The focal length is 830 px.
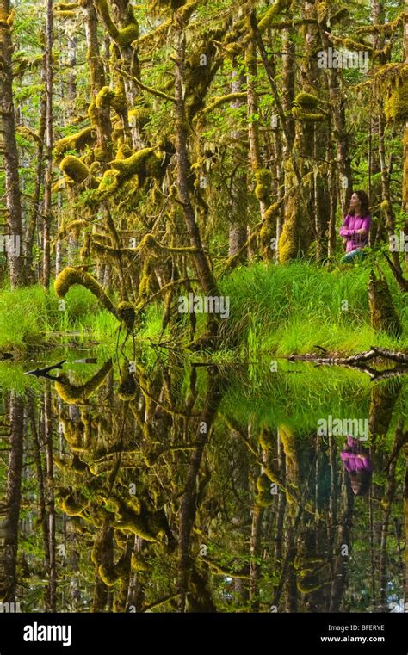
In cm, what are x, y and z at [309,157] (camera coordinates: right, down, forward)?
(209, -337, 1641)

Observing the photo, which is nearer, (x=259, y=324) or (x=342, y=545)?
(x=342, y=545)

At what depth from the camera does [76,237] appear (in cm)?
1574

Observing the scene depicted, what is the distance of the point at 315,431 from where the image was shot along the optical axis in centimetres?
697

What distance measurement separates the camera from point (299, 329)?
13461mm

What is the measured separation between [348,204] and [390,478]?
36.1 feet

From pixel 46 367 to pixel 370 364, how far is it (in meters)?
4.80

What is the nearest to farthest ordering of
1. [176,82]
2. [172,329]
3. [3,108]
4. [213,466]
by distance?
1. [213,466]
2. [176,82]
3. [172,329]
4. [3,108]

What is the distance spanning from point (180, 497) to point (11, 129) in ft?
56.8

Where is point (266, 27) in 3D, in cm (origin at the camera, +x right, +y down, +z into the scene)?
(117, -563, 1556)

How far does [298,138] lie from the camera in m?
17.3

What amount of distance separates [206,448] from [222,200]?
8.47m

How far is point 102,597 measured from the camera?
3576 millimetres

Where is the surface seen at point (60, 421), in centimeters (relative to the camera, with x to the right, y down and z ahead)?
(-136, 89, 784)

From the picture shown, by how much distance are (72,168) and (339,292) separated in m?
5.00

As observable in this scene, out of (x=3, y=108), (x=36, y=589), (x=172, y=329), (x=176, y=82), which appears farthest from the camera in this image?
(x=3, y=108)

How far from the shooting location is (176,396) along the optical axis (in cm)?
945

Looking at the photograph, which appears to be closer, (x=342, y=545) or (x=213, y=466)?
(x=342, y=545)

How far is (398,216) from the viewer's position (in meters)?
13.9

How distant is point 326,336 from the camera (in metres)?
13.2

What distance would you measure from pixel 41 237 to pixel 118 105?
61.7ft

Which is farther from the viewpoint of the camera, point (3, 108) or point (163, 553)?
point (3, 108)

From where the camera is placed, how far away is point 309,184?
18.2 meters
